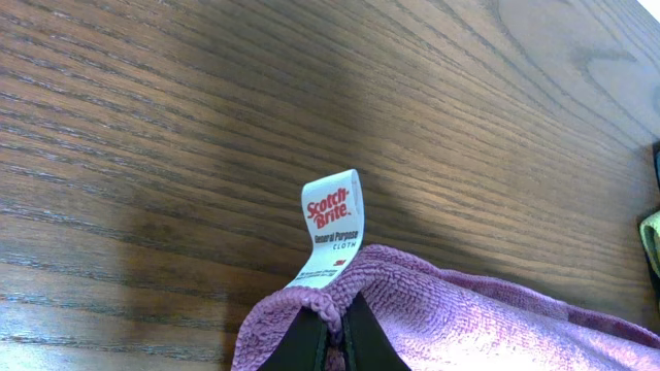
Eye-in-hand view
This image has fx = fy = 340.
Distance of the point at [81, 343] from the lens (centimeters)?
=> 9.7
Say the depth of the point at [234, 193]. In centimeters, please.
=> 12.2
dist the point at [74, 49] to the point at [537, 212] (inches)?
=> 9.6
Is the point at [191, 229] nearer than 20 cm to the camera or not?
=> yep
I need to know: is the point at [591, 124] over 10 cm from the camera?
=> yep
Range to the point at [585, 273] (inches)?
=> 9.2
